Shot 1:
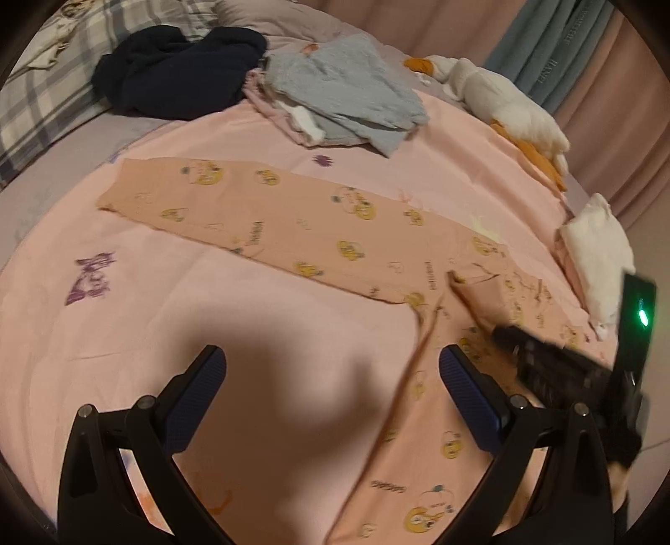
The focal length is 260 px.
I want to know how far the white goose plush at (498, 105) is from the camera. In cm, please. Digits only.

48.2

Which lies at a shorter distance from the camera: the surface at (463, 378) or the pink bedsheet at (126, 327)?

surface at (463, 378)

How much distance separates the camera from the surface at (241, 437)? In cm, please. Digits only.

13.2

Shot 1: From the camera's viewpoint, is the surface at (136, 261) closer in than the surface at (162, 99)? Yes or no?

yes

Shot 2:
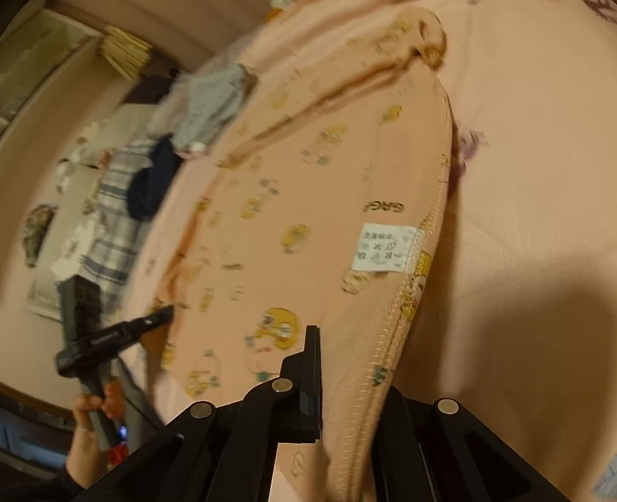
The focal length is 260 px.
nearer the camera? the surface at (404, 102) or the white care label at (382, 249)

white care label at (382, 249)

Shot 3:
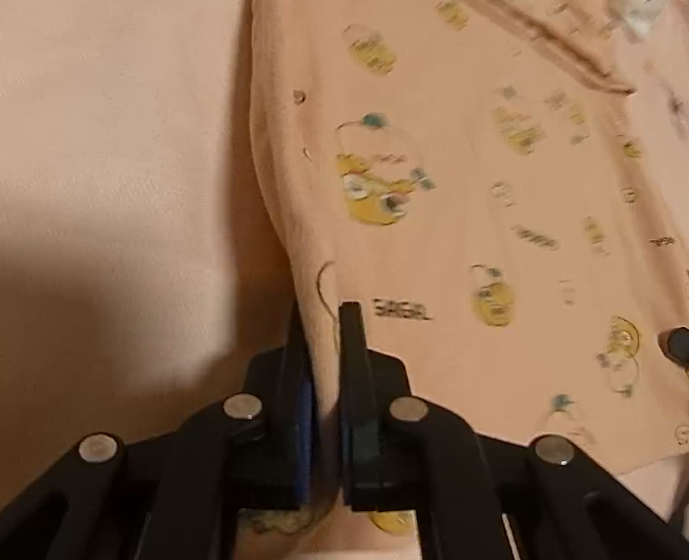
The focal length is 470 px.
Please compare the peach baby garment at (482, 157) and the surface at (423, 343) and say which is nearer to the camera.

surface at (423, 343)

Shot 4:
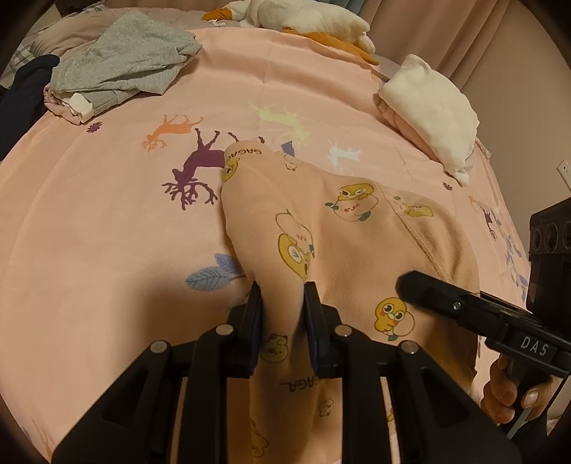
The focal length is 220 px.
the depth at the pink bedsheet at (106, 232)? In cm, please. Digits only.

12.9

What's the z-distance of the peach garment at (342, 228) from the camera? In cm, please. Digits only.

15.1

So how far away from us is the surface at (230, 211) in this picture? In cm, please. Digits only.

13.7

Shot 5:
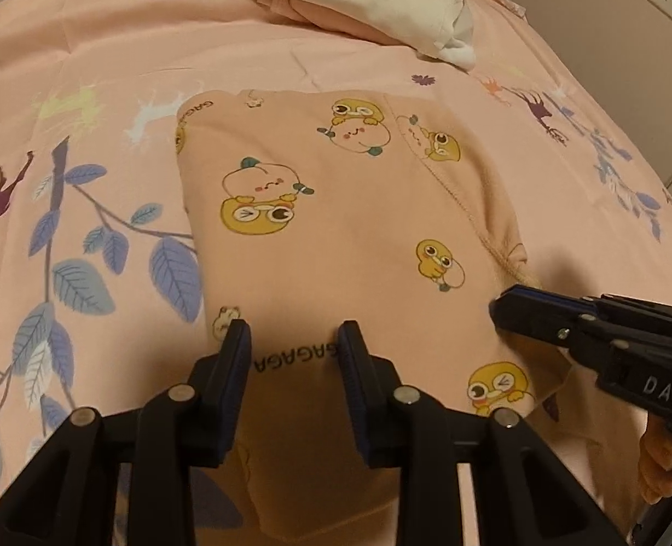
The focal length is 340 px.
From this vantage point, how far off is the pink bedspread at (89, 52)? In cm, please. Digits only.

23.8

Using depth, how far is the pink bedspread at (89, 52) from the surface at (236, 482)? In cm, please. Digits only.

42.4

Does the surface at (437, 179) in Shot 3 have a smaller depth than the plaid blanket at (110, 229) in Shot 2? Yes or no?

yes

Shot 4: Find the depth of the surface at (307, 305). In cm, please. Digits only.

9.7

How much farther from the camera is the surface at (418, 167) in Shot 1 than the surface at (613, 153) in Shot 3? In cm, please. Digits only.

8.6

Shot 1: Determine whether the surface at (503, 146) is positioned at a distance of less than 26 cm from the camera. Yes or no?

no

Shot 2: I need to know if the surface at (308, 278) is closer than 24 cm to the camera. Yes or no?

yes

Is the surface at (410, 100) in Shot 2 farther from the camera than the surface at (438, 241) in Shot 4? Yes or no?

yes

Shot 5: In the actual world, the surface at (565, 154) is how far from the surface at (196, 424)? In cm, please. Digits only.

42.4

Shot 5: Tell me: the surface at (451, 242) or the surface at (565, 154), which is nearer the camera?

surface at (451, 242)

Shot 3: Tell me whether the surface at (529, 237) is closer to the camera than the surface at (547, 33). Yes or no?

yes

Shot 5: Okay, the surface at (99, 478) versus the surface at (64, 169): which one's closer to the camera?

surface at (99, 478)

